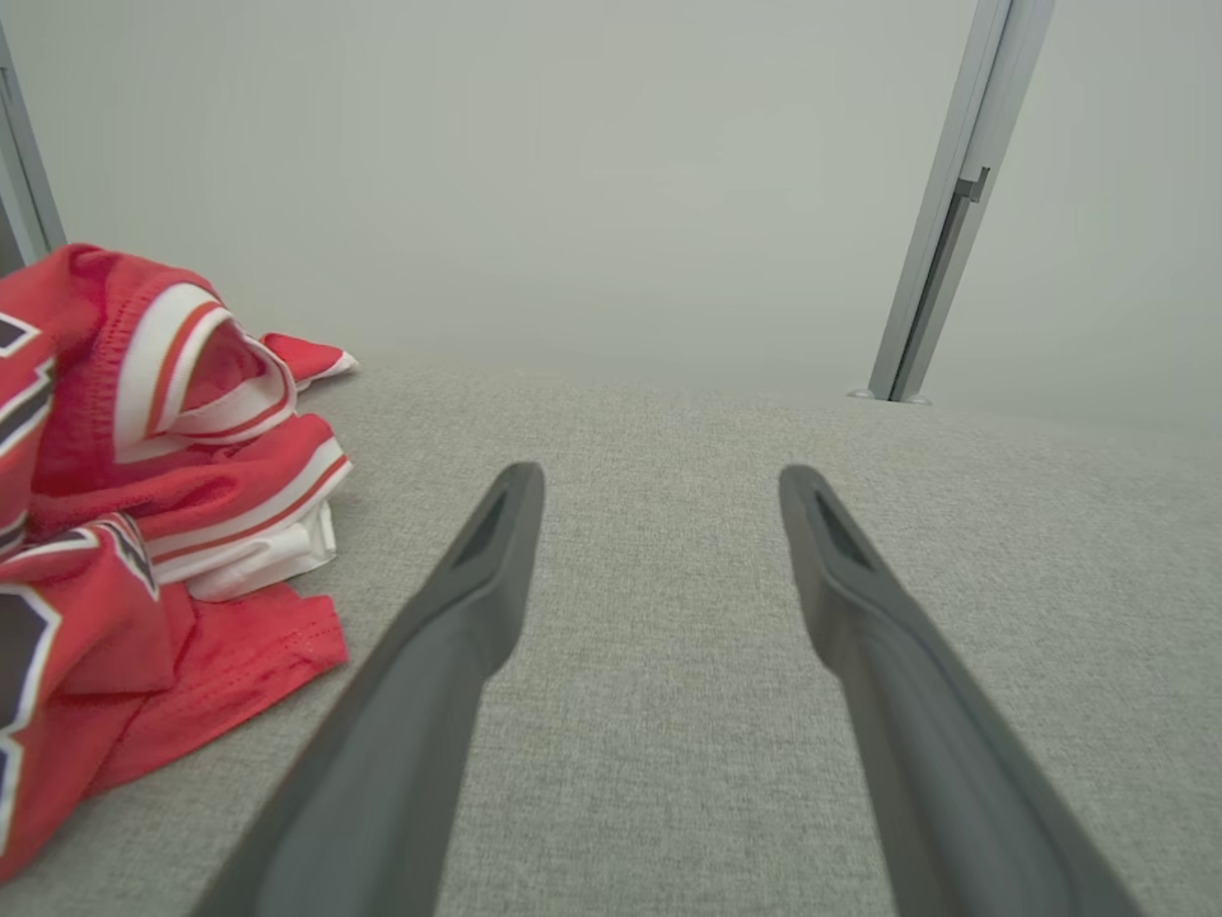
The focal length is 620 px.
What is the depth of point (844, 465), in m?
0.352
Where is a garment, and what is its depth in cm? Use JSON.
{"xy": [102, 469], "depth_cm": 18.8}
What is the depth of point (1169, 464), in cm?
40.0
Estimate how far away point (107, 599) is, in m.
0.158
